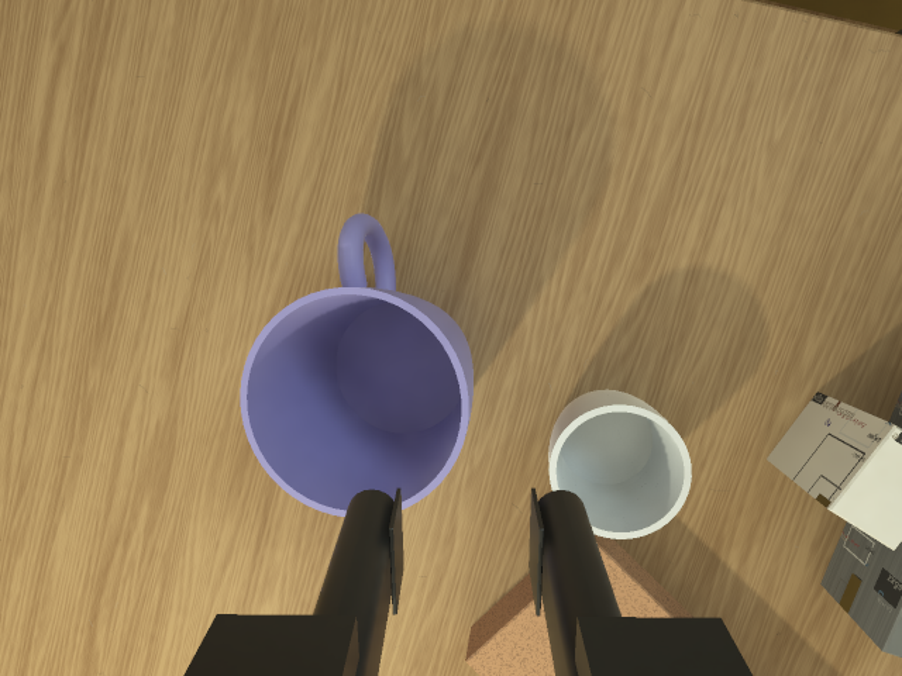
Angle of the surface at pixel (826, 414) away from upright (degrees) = 0 deg
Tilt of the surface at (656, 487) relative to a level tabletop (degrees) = 87 deg
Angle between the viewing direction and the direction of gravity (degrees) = 10 deg
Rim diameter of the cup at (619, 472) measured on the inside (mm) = 52mm
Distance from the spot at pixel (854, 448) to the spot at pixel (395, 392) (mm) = 204mm
